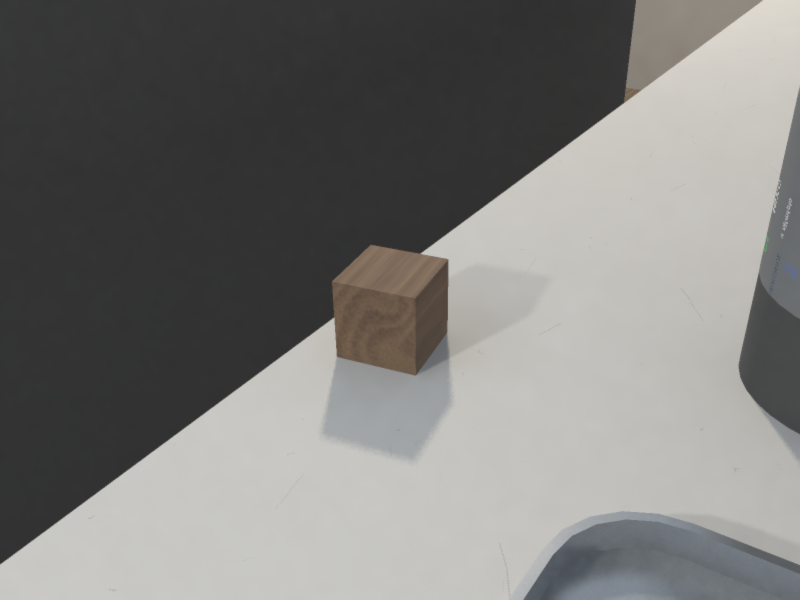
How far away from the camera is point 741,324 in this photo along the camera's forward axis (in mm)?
342

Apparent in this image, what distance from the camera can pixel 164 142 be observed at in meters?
0.550

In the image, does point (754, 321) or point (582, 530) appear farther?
point (754, 321)

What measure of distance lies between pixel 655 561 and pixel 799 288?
0.101 m

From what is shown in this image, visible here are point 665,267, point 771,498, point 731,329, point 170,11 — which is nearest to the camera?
point 771,498

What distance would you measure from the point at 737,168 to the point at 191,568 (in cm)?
39.6

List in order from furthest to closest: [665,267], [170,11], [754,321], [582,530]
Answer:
[170,11], [665,267], [754,321], [582,530]

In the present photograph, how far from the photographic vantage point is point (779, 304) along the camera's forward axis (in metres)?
0.277

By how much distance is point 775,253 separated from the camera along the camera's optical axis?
27.8 cm

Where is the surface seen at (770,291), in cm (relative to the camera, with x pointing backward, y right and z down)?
(-28.2, 12.5, -0.3)

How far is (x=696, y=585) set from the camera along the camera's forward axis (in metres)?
0.223

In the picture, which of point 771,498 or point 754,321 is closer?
point 771,498

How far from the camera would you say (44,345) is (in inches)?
20.08

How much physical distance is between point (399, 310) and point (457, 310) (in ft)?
0.191

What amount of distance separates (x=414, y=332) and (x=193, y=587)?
0.119 meters

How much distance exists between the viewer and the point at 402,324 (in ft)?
1.002

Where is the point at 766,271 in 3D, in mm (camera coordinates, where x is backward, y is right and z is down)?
(-285, 125, -10)

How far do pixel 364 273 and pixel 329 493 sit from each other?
0.293ft

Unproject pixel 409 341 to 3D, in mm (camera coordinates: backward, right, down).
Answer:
(-308, 3, 15)

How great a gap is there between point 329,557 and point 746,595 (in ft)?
0.368

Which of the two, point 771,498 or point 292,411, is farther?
point 292,411

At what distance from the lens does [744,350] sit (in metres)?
0.307

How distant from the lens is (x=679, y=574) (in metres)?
0.226
